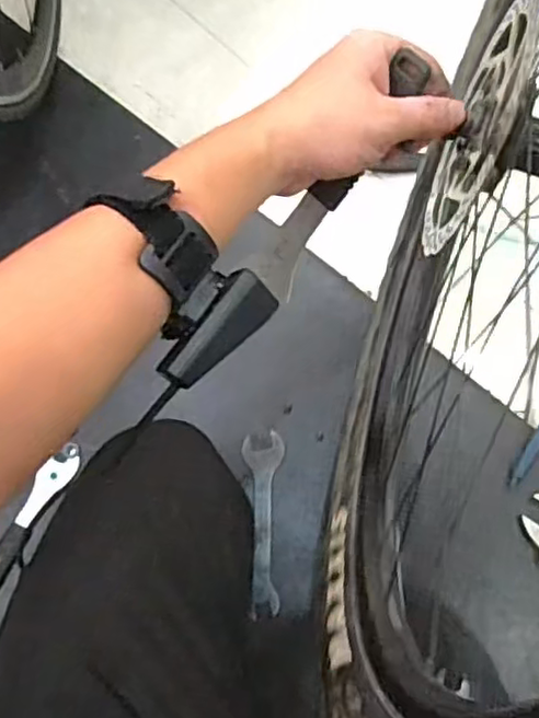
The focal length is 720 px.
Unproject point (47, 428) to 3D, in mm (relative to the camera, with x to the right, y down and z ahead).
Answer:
(-93, 29, 307)

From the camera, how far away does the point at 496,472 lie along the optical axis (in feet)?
2.679

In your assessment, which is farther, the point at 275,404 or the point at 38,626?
the point at 275,404

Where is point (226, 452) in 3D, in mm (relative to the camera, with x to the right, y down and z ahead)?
(-48, 107, 830)

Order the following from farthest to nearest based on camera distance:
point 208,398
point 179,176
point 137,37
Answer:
point 137,37
point 208,398
point 179,176

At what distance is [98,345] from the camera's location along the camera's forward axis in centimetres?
31.9

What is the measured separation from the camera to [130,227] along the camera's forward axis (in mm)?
328

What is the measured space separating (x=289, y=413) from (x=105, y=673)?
0.412 m

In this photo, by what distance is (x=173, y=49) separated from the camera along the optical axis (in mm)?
1031

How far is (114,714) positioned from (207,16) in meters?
0.891

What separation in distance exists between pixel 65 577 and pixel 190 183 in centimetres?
34.9

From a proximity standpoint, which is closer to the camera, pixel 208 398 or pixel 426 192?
pixel 426 192

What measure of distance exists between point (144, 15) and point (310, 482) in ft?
2.340

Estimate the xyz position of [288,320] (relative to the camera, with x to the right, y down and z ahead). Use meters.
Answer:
(0.025, -0.048, 0.880)

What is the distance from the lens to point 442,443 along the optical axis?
0.825 metres

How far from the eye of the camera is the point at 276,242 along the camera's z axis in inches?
17.94

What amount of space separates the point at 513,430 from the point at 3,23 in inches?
31.74

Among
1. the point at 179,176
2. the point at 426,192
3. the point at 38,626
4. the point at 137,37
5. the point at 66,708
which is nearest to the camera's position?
the point at 179,176

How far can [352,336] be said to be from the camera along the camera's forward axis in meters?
0.882

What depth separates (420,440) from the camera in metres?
0.821

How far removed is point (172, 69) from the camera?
1.022m

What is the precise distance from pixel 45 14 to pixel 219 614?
0.863 meters

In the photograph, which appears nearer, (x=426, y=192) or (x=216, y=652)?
(x=216, y=652)
